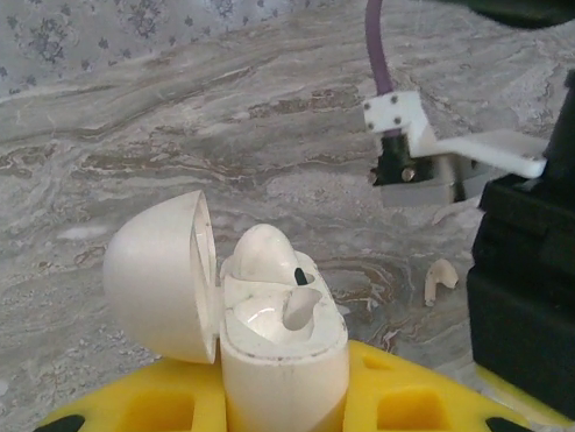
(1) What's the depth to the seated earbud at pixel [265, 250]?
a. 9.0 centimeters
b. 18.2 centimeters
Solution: a
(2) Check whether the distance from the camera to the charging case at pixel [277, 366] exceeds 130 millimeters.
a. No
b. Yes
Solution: a
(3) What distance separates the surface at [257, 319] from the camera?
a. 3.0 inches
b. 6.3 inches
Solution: a
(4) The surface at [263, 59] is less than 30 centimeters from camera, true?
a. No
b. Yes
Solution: a
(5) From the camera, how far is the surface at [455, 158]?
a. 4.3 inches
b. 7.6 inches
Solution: b
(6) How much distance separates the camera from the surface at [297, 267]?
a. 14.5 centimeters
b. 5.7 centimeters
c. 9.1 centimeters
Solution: c
